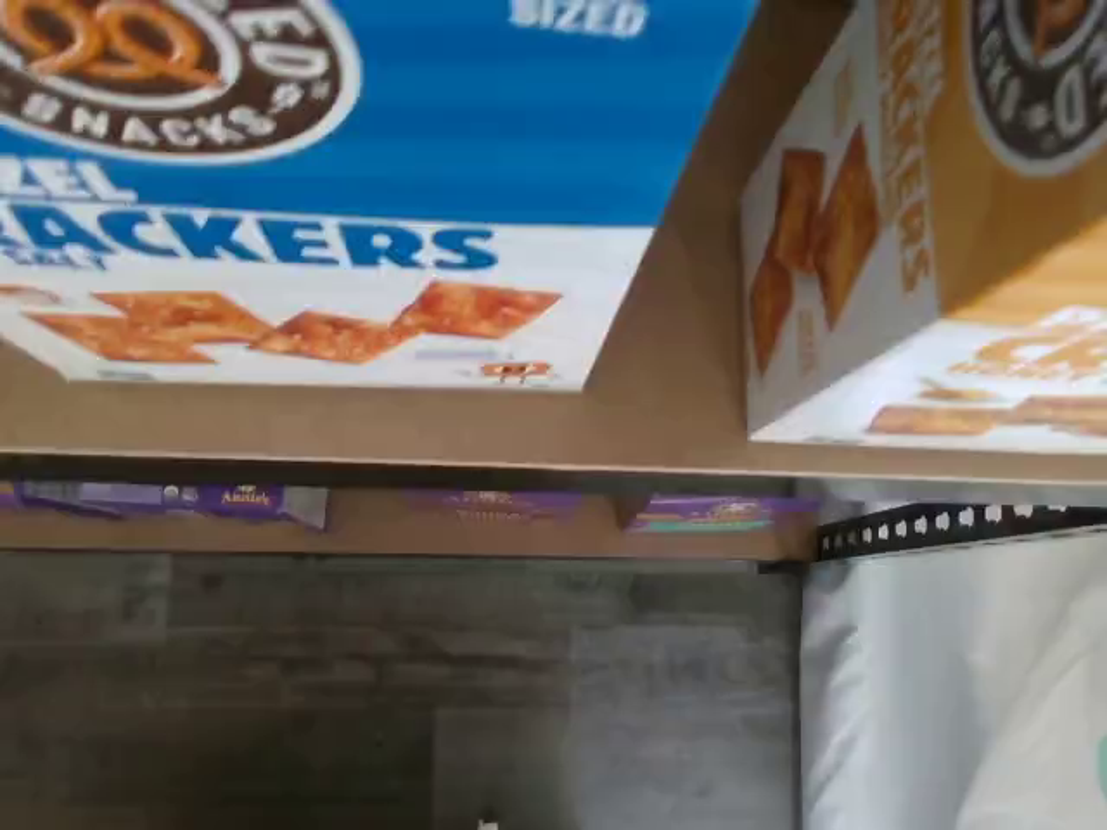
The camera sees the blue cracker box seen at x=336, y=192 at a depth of 0.152 m.
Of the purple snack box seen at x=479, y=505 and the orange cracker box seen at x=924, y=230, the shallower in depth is the orange cracker box.
